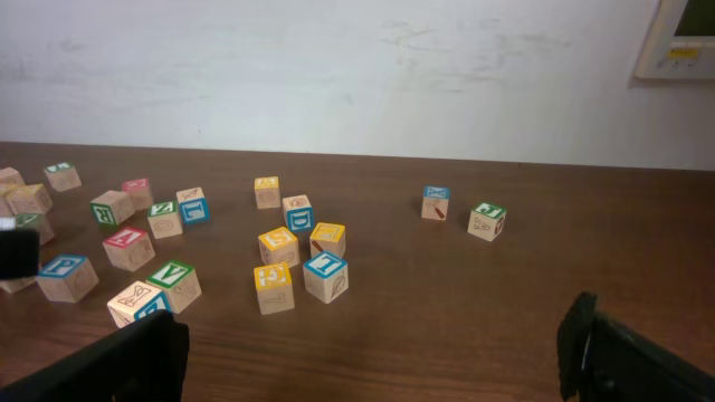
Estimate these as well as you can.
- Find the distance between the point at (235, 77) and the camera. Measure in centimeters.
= 58.8
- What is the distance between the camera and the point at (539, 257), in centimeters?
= 39.2
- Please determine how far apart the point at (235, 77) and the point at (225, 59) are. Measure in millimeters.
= 30
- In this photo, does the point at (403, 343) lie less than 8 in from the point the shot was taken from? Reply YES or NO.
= NO.
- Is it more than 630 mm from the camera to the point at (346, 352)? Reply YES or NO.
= NO.
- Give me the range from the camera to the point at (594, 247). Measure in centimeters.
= 40.8
